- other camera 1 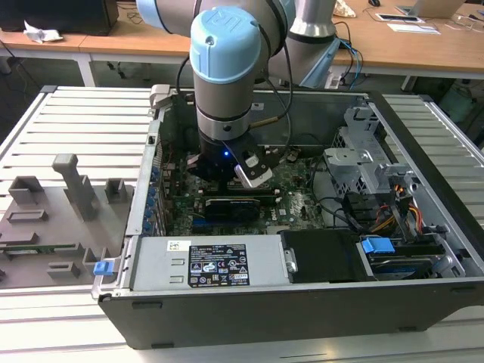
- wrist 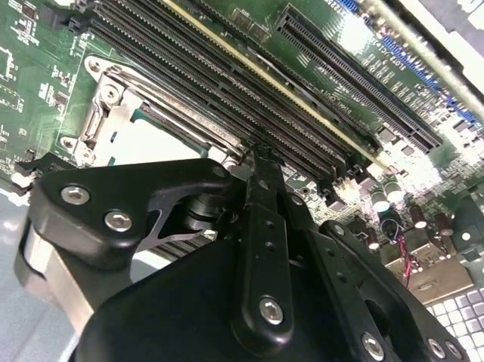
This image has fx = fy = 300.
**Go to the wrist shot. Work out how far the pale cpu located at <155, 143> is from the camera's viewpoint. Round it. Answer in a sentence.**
The scene depth at the pale cpu located at <155, 143> is 15cm.

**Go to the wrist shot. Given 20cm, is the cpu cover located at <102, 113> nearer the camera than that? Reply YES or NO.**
YES

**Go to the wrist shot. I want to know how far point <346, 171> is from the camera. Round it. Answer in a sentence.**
The distance from the camera to point <346, 171> is 15cm.

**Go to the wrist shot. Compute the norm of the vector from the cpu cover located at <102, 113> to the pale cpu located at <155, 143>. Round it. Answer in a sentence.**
The distance separating the cpu cover located at <102, 113> and the pale cpu located at <155, 143> is roughly 3cm.

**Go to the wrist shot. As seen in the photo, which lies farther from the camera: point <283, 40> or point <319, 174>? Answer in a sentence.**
For point <283, 40> versus point <319, 174>, the deeper object is point <319, 174>.

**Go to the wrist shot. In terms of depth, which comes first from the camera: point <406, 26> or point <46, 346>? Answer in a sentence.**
Comparing point <406, 26> and point <46, 346>, the smaller distance from the camera belongs to point <406, 26>.

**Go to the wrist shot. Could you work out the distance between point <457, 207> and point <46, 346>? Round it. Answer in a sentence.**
The distance separating point <457, 207> and point <46, 346> is roughly 24cm.

